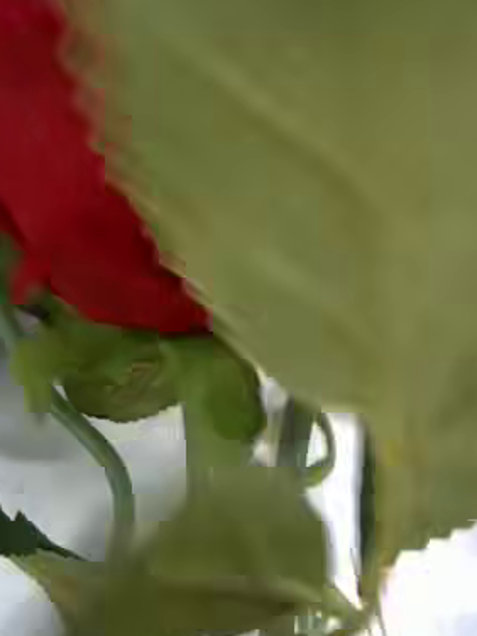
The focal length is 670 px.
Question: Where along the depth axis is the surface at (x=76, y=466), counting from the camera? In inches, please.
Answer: I'd say 7.6 inches.

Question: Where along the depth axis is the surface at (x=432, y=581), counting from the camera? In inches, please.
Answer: I'd say 8.0 inches.

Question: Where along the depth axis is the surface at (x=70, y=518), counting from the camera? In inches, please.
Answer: I'd say 7.6 inches.

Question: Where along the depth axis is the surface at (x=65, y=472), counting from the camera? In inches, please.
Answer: I'd say 7.6 inches.

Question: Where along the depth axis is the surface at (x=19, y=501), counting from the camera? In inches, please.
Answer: I'd say 7.5 inches.

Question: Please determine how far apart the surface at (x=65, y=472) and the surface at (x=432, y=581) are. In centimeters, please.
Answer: About 11.8 centimeters, straight-line.

